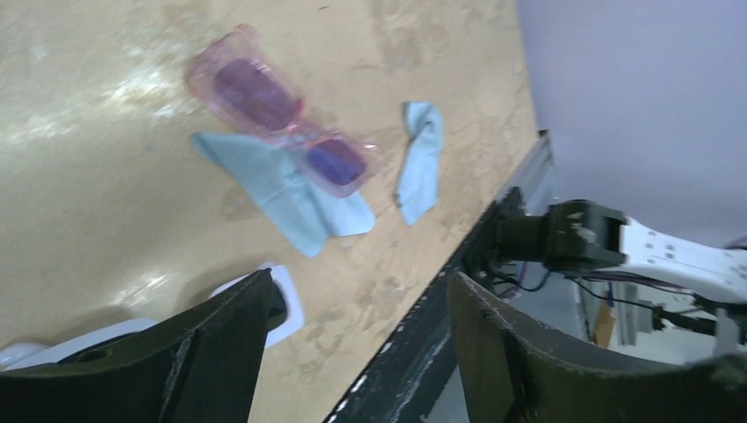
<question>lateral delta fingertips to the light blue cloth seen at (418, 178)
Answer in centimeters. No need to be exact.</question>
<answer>5 to the right</answer>
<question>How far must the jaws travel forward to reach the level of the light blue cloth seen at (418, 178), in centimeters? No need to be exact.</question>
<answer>21</answer>
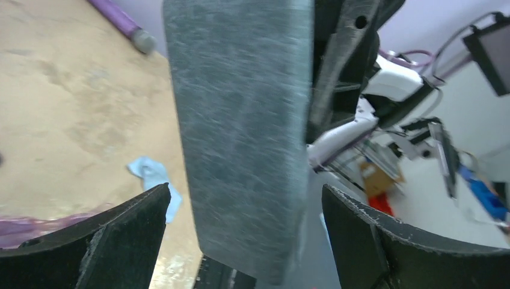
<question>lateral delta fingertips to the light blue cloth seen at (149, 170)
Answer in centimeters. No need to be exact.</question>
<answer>19 to the left</answer>
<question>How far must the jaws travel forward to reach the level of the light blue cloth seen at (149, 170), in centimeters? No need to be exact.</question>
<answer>20</answer>
